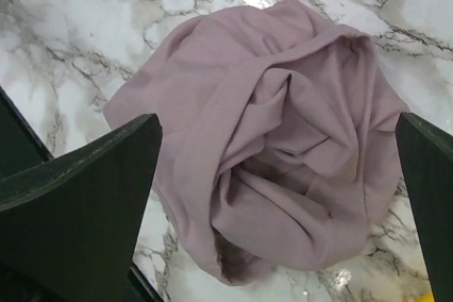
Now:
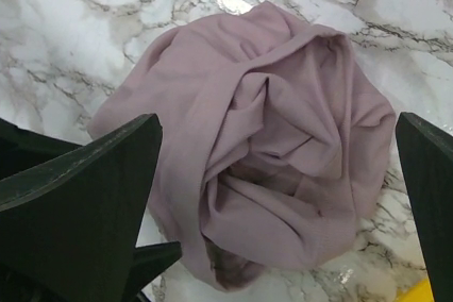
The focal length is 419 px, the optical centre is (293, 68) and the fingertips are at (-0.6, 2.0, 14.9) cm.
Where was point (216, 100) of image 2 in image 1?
[236, 93]
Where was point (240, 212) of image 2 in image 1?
[251, 207]
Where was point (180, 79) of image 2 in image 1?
[200, 69]
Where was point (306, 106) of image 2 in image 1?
[326, 106]
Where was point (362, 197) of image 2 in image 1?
[374, 201]
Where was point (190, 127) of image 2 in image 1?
[208, 118]
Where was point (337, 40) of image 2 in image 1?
[361, 42]
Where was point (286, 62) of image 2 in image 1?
[308, 60]
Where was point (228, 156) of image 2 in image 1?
[243, 150]
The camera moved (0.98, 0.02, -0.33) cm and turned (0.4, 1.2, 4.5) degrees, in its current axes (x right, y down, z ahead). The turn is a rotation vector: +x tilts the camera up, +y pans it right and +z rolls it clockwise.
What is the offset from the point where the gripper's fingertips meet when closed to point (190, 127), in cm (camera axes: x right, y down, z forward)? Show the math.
Match in image 1: (208, 118)
Lens distortion: small
Without the rotation = (208, 118) rotated by (-0.4, -1.2, -4.5) degrees = (203, 128)
Disparity in x = 203 - 190 = 13 px
Pixels from centre = 203 - 293 = -90 px
Depth = (focal length · move right - pixels from centre · move ahead) / disparity = (419 · 0.98 - (-90) · (-0.33)) / 13 = (410.62 - 29.7) / 13 = 380.92 / 13 = 29.3 cm
Right of the camera = (x - centre x) · depth / focal length = (190 - 293) · 29.3 / 419 = -7.2 cm
Down from the camera = (y - centre y) · depth / focal length = (127 - 68) · 29.3 / 419 = 4.1 cm
Offset = (right, down, depth) - fingertips = (-7.2, 4.1, 29.3) - (-0.6, 2.0, 14.9) = (-6.6, 2.1, 14.4) cm
Between the fingers? no
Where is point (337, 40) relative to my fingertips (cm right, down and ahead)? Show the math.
Match in image 1: (361, 42)
Lens distortion: small
Without the rotation = (361, 42) rotated by (-0.4, -1.2, -4.5) degrees = (350, 40)
Disparity in x = 350 - 337 = 13 px
Pixels from centre = 350 - 293 = 57 px
Depth = (focal length · move right - pixels from centre · move ahead) / disparity = (419 · 0.98 - 57 · (-0.33)) / 13 = (410.62 - (-18.81)) / 13 = 429.43 / 13 = 33.0 cm
Right of the camera = (x - centre x) · depth / focal length = (337 - 293) · 33.0 / 419 = 3.5 cm
Down from the camera = (y - centre y) · depth / focal length = (40 - 68) · 33.0 / 419 = -2.2 cm
Offset = (right, down, depth) - fingertips = (3.5, -2.2, 33.0) - (-0.6, 2.0, 14.9) = (4.1, -4.2, 18.1) cm
Between the fingers? no
